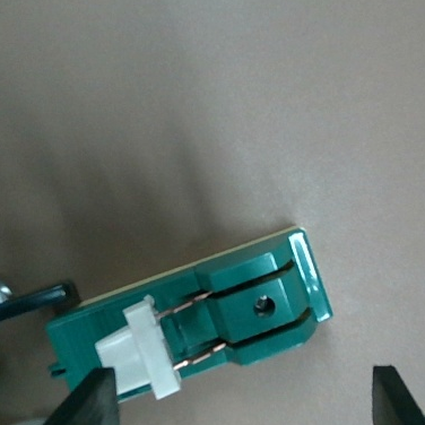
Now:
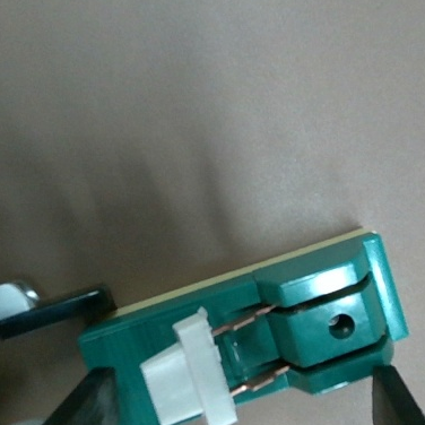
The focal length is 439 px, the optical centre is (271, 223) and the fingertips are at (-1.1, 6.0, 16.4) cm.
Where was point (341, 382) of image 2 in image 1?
[266, 355]
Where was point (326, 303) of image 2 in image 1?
[250, 288]
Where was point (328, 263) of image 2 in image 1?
[253, 255]
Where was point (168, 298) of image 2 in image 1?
[125, 290]
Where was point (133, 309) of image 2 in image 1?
[96, 299]
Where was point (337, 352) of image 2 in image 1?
[261, 329]
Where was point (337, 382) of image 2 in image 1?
[262, 355]
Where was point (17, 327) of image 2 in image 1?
out of view
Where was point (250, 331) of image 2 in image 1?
[191, 314]
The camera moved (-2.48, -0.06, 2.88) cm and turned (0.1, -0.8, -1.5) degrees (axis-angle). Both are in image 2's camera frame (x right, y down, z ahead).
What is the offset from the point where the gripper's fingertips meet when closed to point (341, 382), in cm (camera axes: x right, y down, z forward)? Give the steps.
Same point in image 1: (266, 355)
Lens distortion: small
Without the rotation = (266, 355) rotated by (-0.1, 0.8, 1.5) degrees = (269, 356)
Parallax in x = 269 − 341 = -72 px
Pixels from centre = 269 − 271 = -2 px
Depth = (focal length × move right − pixels from centre × move ahead) / parallax = (439 × (-2.48) − (-2) × 2.88) / (-72) = (-1088.72 − (-5.76)) / (-72) = -1082.96 / (-72) = 15.0 cm
Right of the camera = (x − centre x) × depth / focal length = (341 − 271) × 15.0 / 439 = 2.4 cm
Down from the camera = (y − centre y) × depth / focal length = (382 − 223) × 15.0 / 439 = 5.4 cm
From the fingertips = (right, down, depth) − fingertips = (2.4, 5.4, 15.0) − (-1.1, 6.0, 16.4) = (3.5, -0.6, -1.4) cm
Would the fingertips close on that exact spot? maybe
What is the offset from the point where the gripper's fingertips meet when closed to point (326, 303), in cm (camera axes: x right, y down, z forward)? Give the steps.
Same point in image 1: (250, 288)
Lens distortion: small
Without the rotation = (250, 288) rotated by (-0.1, 0.8, 1.5) degrees = (254, 288)
Parallax in x = 254 − 326 = -72 px
Pixels from centre = 254 − 271 = -17 px
Depth = (focal length × move right − pixels from centre × move ahead) / parallax = (439 × (-2.48) − (-17) × 2.88) / (-72) = (-1088.72 − (-48.96)) / (-72) = -1039.76 / (-72) = 14.4 cm
Right of the camera = (x − centre x) × depth / focal length = (326 − 271) × 14.4 / 439 = 1.8 cm
Down from the camera = (y − centre y) × depth / focal length = (303 − 223) × 14.4 / 439 = 2.6 cm
From the fingertips = (right, down, depth) − fingertips = (1.8, 2.6, 14.4) − (-1.1, 6.0, 16.4) = (2.9, -3.4, -2.0) cm
Would the fingertips close on that exact spot? no
